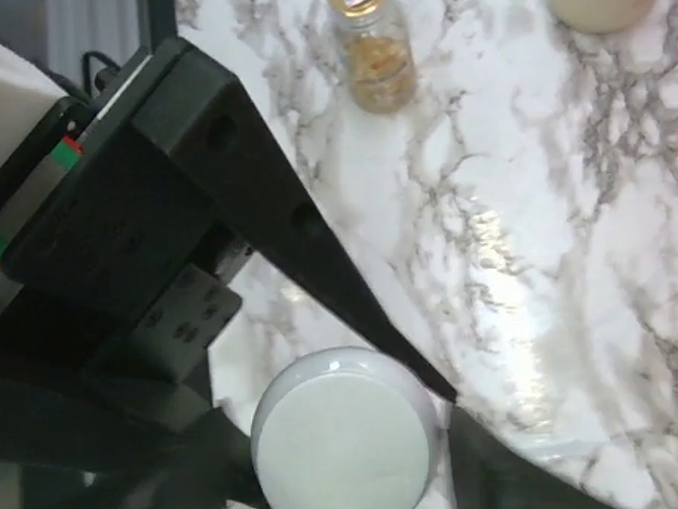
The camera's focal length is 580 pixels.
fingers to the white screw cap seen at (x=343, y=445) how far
2.0 centimetres
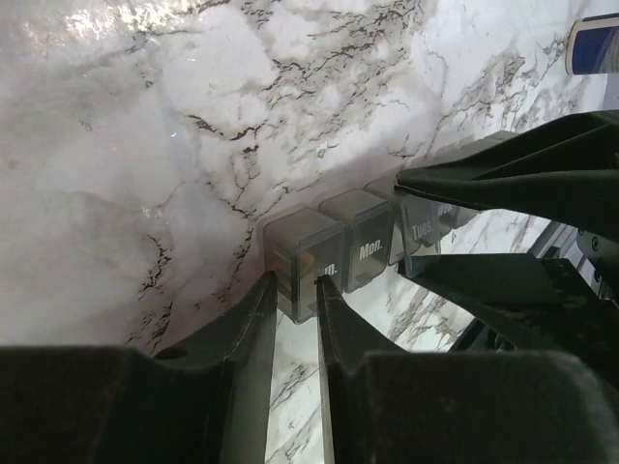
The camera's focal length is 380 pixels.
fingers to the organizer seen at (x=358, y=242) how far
3.1 centimetres
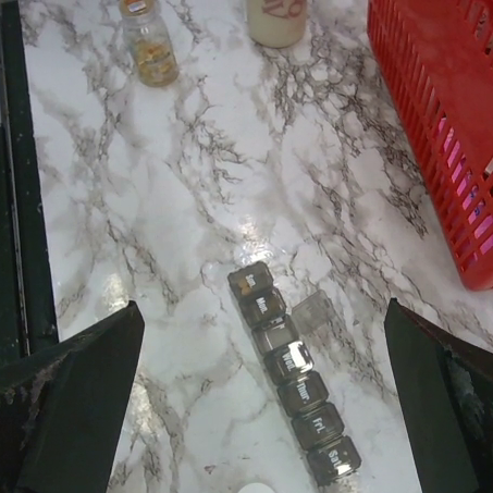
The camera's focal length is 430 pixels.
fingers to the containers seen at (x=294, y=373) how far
23.2 centimetres
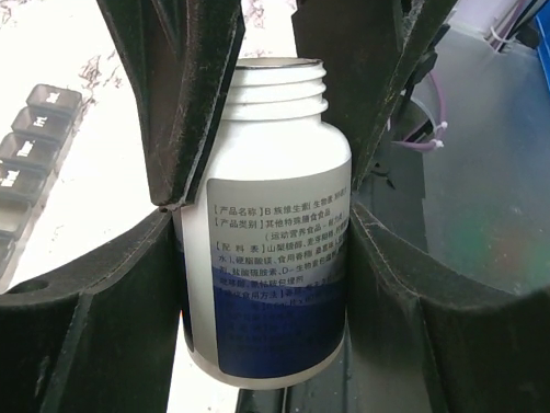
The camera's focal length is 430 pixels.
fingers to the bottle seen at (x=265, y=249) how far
4.5 centimetres
